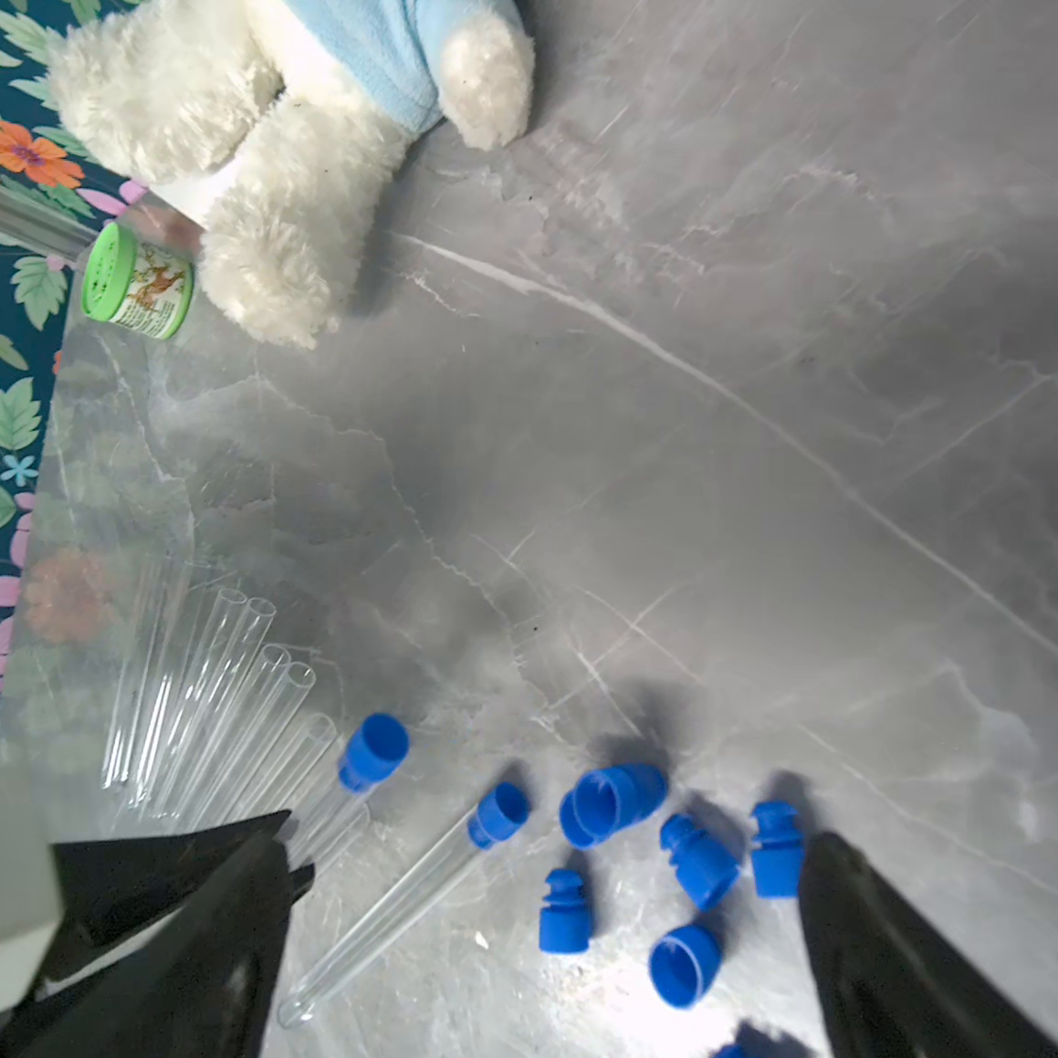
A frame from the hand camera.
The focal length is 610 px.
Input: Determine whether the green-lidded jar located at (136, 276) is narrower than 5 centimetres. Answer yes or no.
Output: no
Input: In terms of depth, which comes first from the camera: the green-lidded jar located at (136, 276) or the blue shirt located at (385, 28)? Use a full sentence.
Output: Of the green-lidded jar located at (136, 276) and the blue shirt located at (385, 28), the lower depth value goes to the blue shirt.
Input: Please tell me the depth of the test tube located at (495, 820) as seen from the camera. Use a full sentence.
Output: In camera coordinates, the test tube located at (495, 820) has a depth of 20.9 centimetres.
